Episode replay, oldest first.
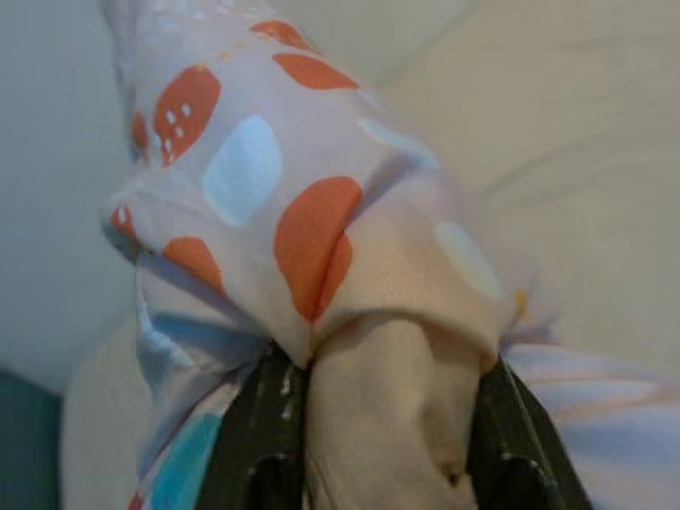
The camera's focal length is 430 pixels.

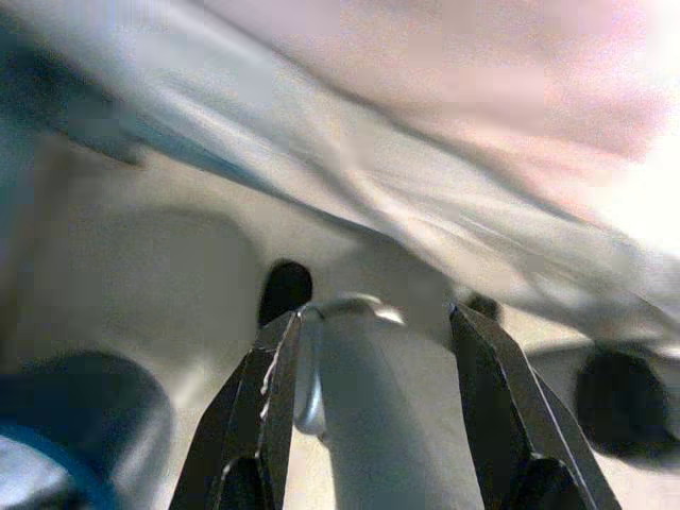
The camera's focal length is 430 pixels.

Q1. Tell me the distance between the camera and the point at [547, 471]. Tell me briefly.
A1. 6.7 centimetres, roughly.

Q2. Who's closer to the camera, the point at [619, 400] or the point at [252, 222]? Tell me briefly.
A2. The point at [619, 400], by the look of it.

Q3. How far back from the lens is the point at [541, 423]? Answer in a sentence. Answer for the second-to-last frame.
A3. It's roughly 7.0 centimetres from the lens.

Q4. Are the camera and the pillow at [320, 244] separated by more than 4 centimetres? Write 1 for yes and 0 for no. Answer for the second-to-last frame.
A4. 1

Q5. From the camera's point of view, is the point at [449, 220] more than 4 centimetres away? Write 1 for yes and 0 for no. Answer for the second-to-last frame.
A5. 1

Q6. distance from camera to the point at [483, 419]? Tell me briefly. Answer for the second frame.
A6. Roughly 8.7 centimetres.

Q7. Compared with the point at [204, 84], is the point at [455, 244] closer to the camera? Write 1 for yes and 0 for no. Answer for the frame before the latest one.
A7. 1

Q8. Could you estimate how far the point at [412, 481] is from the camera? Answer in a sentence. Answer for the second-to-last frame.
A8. I'd estimate 6.4 centimetres.

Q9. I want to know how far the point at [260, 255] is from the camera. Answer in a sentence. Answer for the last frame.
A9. The point at [260, 255] sits about 64.4 centimetres away.

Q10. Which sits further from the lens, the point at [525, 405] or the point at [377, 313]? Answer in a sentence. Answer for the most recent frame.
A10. My answer is the point at [377, 313].

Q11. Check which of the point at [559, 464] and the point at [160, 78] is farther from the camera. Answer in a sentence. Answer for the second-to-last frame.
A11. The farther one is the point at [160, 78].

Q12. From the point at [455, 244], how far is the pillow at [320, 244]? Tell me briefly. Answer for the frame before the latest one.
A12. Roughly 2.5 centimetres.

